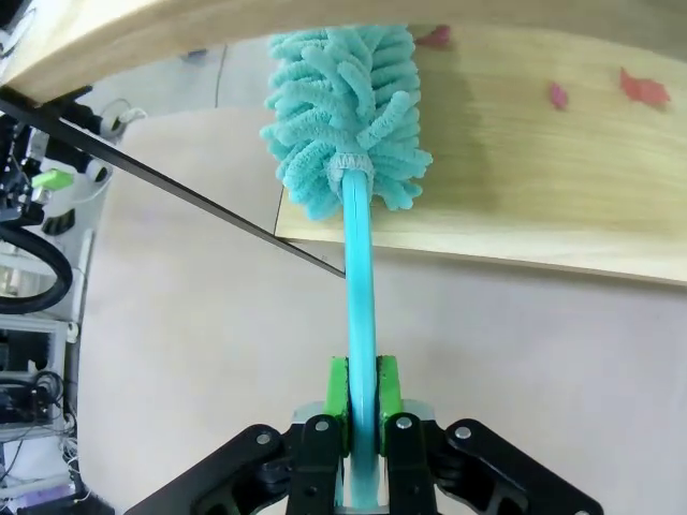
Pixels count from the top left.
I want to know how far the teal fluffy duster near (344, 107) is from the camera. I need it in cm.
13.3cm.
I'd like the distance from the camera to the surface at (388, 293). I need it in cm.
37.5cm.
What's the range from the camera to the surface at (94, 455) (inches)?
17.9in.
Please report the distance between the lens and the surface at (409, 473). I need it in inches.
3.3in.
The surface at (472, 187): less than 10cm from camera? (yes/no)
No.
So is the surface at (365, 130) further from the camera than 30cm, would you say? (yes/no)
No.
